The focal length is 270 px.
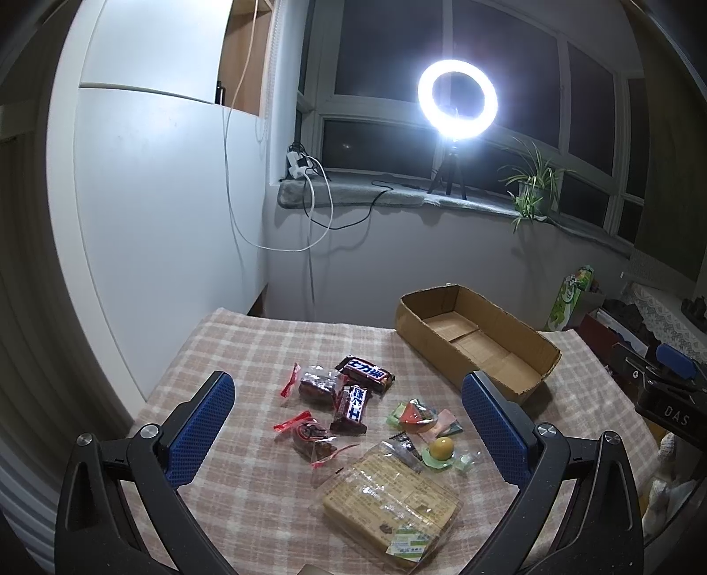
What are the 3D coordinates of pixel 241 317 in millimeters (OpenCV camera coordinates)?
(-190, 41, 455)

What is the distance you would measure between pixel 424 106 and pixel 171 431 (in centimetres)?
89.0

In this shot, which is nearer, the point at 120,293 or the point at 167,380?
the point at 120,293

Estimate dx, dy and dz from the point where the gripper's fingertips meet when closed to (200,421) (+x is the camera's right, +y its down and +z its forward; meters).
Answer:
(-0.049, 0.008, -0.057)

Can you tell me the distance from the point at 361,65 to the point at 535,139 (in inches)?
44.43

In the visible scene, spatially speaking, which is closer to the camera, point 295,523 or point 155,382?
point 295,523

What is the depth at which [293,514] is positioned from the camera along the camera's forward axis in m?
0.186

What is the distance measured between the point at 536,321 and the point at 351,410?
97.4 centimetres

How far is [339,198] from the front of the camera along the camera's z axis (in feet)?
2.411

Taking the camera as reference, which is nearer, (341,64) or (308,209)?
(308,209)

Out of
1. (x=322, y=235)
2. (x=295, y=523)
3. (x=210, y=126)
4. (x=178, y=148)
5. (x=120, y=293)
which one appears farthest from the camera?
(x=322, y=235)

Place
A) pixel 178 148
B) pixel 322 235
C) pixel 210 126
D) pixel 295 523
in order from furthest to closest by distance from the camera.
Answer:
1. pixel 322 235
2. pixel 210 126
3. pixel 178 148
4. pixel 295 523

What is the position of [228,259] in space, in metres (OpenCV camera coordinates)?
(-0.263, -0.075, 0.552)

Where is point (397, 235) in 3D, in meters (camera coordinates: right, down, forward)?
(0.143, -0.173, 0.784)

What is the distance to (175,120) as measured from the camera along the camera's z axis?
27.4 cm

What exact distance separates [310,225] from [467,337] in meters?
0.539

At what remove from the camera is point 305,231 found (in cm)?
78.8

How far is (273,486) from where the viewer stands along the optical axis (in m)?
0.210

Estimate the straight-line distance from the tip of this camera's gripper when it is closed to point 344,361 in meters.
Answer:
0.244

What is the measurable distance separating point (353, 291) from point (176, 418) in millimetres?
807

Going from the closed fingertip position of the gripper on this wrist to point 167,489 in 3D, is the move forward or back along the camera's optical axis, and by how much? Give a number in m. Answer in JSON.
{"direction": "back", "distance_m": 0.090}

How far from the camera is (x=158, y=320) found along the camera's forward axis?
1.046 ft

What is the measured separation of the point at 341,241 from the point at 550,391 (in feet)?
2.174

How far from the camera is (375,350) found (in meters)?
0.417

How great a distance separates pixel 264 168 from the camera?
26.73 inches

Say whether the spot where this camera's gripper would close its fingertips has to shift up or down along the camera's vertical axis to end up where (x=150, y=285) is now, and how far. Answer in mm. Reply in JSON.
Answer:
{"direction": "up", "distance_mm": 47}

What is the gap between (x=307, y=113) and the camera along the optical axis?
1187 millimetres
